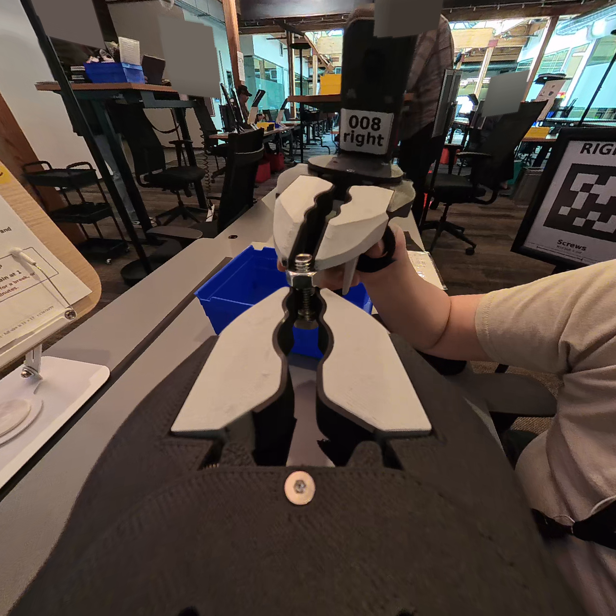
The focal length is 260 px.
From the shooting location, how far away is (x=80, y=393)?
1.304 ft

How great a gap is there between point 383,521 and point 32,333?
42.7cm

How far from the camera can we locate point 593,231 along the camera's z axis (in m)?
0.619

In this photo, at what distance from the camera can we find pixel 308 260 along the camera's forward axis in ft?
0.387

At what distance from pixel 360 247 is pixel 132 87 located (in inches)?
96.14

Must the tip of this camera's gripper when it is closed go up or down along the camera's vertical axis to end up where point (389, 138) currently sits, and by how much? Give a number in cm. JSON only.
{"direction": "up", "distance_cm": 12.1}

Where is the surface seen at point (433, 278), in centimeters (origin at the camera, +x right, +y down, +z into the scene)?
(32.6, -7.6, 67.0)

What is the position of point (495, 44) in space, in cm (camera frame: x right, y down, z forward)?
(347.2, -487.4, 478.5)

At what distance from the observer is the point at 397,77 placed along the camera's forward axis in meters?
0.167

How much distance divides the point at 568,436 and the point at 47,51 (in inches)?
90.95

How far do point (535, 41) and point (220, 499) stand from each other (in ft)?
26.378

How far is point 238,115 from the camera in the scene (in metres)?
2.992

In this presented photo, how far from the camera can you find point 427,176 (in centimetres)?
208.4

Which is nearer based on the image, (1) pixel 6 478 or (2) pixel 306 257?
(2) pixel 306 257

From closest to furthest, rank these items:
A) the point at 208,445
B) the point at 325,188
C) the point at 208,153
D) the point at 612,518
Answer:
the point at 208,445, the point at 325,188, the point at 612,518, the point at 208,153

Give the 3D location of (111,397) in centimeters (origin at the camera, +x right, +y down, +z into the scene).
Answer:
(-30.1, 13.8, 39.6)

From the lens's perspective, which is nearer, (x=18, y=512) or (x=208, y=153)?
(x=18, y=512)

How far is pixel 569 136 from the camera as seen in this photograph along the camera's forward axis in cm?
59.0

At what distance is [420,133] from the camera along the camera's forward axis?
1.882 meters

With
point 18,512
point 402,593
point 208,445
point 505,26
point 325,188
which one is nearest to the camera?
point 402,593

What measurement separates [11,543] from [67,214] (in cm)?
254.7

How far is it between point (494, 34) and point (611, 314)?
7.536 meters

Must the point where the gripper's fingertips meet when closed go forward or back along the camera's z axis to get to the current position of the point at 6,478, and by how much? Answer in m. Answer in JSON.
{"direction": "forward", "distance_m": 0.160}

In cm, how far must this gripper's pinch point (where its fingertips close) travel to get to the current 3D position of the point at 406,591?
11.8

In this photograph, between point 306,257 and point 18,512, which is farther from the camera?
point 18,512

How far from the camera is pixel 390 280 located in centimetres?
32.4

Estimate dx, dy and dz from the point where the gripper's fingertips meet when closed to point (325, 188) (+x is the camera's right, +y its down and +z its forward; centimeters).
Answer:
(1.2, -6.7, 2.0)
